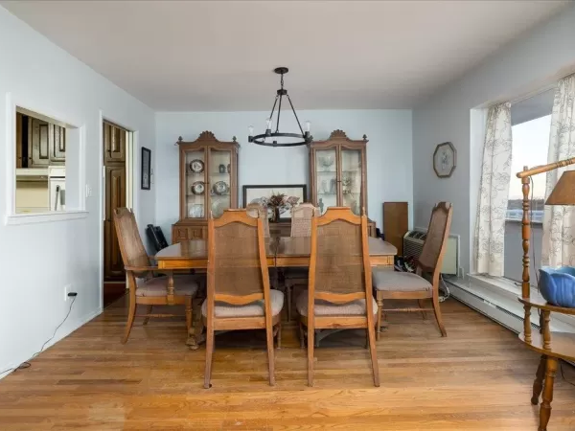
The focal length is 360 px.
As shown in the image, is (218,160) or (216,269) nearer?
(216,269)

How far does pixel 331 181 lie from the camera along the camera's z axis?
4.79 m

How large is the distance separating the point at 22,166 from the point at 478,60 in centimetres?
480

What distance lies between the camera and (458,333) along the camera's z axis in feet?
9.40

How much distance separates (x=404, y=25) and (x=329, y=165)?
234cm

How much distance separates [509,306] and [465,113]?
6.30 feet

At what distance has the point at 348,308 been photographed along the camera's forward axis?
216 centimetres

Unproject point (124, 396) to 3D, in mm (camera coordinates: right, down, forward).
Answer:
(-907, 1002, 1992)

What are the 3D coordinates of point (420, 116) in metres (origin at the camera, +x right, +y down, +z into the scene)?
(1.76, -1.32, 4.82)

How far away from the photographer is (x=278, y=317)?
229 cm

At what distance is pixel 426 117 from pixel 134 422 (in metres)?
4.44

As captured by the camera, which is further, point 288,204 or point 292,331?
point 288,204

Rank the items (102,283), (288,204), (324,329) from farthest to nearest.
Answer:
(288,204)
(102,283)
(324,329)

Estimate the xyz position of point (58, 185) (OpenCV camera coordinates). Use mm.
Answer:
(-2518, -332, 3948)

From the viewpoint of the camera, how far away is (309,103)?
4644 mm

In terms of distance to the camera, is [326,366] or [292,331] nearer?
[326,366]

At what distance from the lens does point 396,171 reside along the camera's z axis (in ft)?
16.7

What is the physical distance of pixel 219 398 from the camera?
196cm

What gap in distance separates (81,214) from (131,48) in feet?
4.76

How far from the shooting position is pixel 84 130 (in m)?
3.15

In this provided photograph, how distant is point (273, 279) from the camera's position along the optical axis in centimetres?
344

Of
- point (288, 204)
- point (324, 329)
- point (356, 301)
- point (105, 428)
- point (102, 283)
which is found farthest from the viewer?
point (288, 204)

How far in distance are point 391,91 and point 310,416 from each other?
11.6 ft
